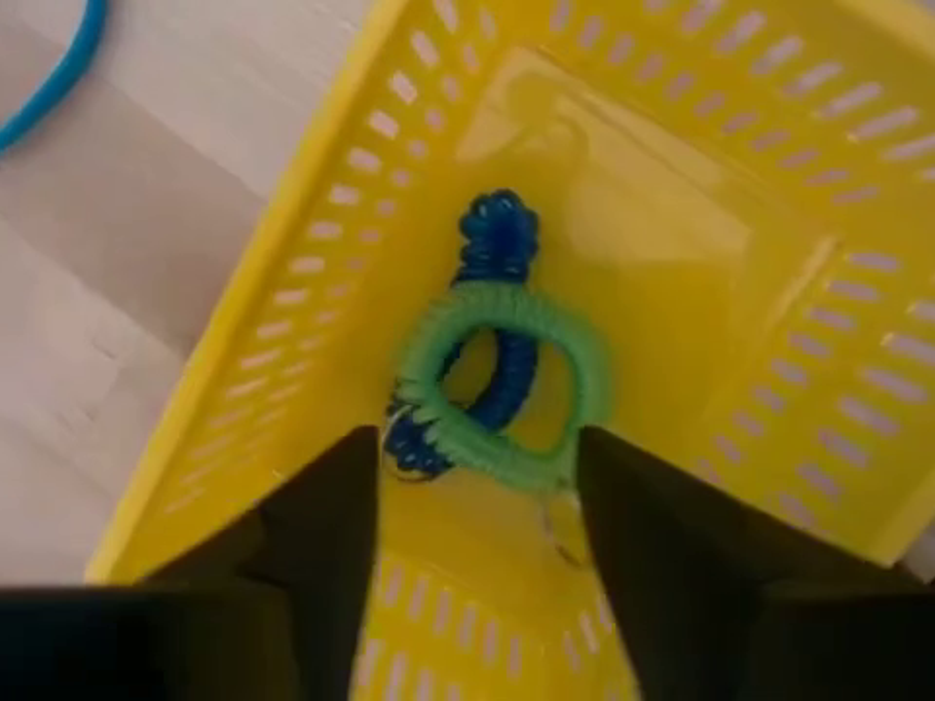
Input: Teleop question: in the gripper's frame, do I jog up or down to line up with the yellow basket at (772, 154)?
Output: Up.
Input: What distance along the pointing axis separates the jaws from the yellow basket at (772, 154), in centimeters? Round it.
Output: 4 centimeters.
